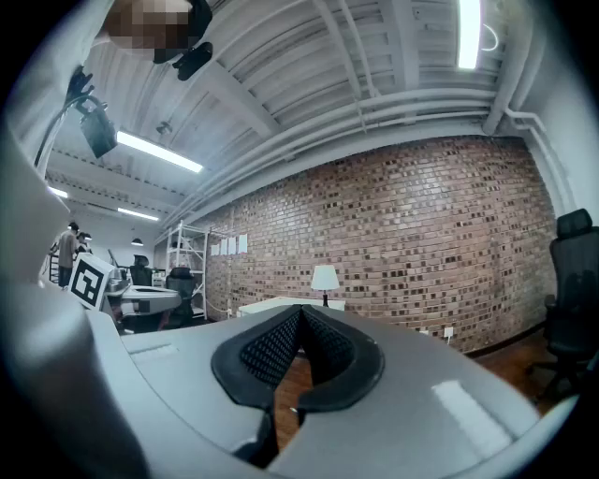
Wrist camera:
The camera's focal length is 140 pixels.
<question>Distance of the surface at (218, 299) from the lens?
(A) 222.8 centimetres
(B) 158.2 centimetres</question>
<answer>(A)</answer>
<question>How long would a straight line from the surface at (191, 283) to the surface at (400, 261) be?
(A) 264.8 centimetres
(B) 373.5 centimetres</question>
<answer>(A)</answer>
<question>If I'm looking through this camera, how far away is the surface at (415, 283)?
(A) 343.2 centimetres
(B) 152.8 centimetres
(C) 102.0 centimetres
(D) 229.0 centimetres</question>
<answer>(C)</answer>
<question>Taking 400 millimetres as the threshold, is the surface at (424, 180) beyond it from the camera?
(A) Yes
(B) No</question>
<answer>(A)</answer>
